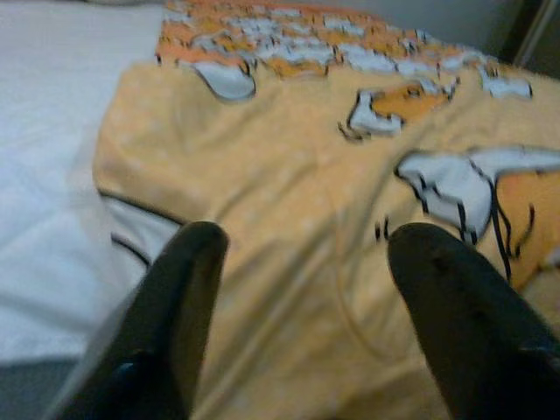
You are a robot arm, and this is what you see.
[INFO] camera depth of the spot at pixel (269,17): 100.5 cm
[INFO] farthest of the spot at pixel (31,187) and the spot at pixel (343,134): the spot at pixel (343,134)
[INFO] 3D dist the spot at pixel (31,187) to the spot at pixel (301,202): 22.7 cm
